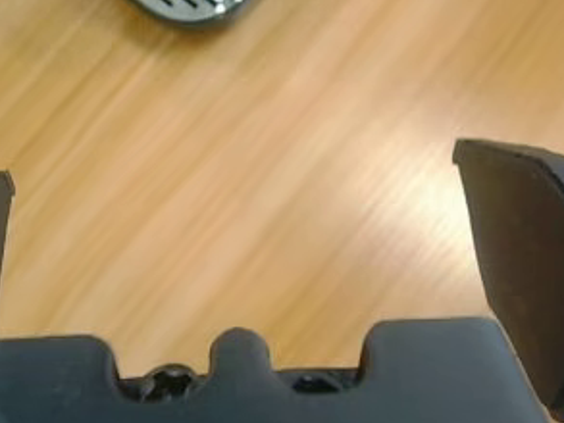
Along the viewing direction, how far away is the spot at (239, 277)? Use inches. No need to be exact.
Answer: Approx. 10 in
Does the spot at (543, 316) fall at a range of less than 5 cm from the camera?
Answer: No
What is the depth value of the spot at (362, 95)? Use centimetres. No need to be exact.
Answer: Approx. 27 cm
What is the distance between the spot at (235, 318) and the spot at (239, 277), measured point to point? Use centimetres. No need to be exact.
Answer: Approx. 2 cm
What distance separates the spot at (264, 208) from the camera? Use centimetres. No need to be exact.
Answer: Approx. 26 cm
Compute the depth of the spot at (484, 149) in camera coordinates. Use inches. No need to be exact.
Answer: Approx. 4 in
